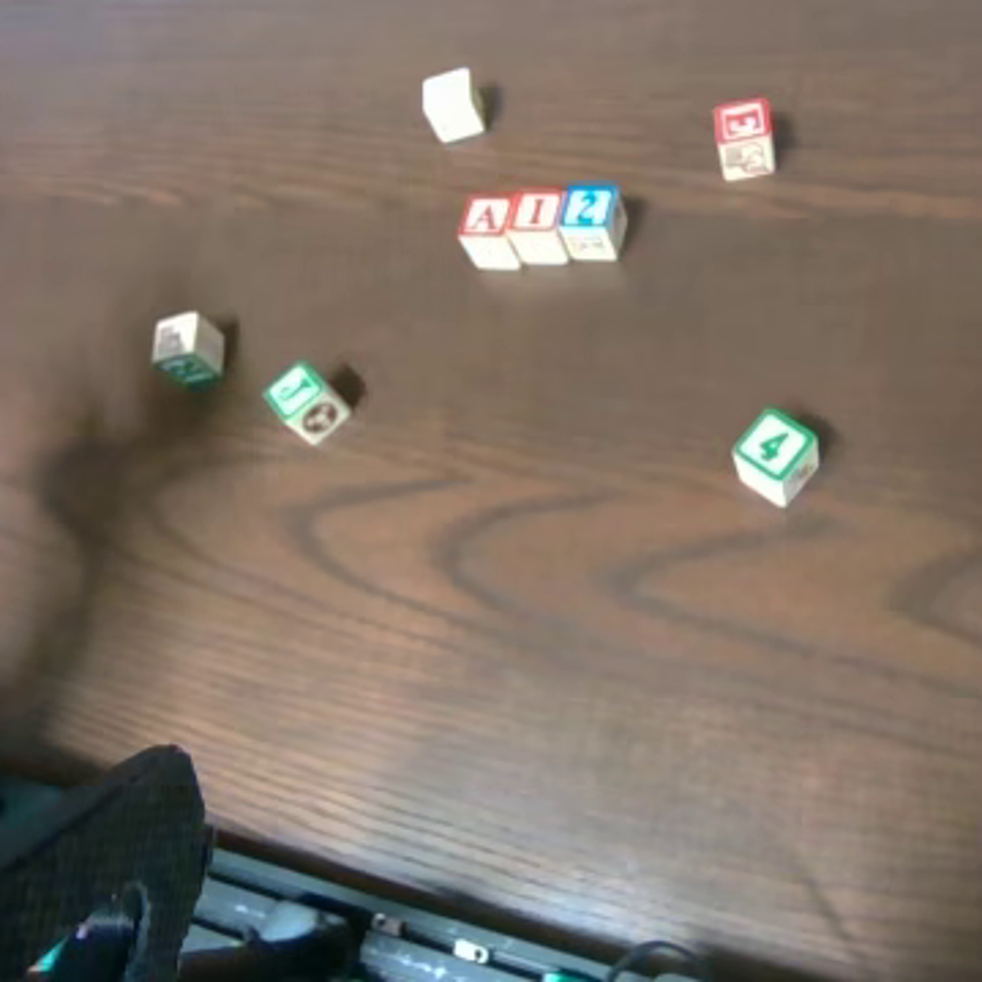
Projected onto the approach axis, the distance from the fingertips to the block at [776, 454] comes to 0.310 m.
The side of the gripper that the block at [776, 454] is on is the right.
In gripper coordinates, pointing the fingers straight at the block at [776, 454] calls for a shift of 0.071 m right and 0.086 m down.
